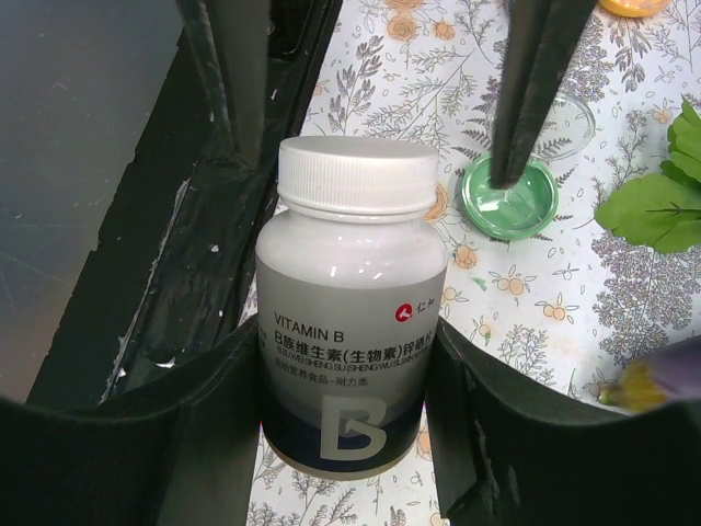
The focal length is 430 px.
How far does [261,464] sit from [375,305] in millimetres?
241

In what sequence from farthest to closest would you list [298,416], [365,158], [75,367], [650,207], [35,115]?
1. [35,115]
2. [650,207]
3. [75,367]
4. [298,416]
5. [365,158]

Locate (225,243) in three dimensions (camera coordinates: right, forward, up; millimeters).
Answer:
(-99, 340, 19)

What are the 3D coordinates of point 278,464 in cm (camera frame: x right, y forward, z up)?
(-4.9, 29.1, -13.3)

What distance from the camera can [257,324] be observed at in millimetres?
127

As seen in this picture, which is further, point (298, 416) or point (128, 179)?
point (128, 179)

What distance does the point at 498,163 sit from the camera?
10.4cm

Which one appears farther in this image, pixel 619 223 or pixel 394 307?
pixel 619 223

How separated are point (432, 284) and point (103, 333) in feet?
0.980

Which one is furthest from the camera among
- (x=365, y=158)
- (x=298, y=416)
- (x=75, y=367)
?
(x=75, y=367)

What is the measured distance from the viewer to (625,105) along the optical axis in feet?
1.216

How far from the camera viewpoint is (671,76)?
37.9 cm

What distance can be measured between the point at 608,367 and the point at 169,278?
13.10 inches

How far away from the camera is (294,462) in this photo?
11.8 centimetres

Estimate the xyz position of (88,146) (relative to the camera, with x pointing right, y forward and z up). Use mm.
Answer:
(-225, 364, 104)

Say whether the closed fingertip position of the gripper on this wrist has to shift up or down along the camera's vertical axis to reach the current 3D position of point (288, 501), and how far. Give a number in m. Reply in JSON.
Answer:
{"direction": "down", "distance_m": 0.136}

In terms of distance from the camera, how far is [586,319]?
317 mm

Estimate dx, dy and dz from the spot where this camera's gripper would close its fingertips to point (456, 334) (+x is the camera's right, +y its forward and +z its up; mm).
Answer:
(31, -29, 0)

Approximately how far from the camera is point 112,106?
37.5cm

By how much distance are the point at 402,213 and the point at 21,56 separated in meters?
0.470

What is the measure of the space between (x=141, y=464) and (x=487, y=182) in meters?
0.329

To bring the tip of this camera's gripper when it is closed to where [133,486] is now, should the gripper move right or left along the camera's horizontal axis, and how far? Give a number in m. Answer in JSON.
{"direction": "left", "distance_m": 0.028}

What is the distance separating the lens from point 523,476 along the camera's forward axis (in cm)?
6.2

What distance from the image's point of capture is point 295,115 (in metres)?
0.373

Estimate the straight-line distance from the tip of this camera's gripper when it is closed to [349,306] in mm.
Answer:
55

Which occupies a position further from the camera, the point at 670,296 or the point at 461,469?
the point at 670,296

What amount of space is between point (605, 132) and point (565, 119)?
0.034 metres
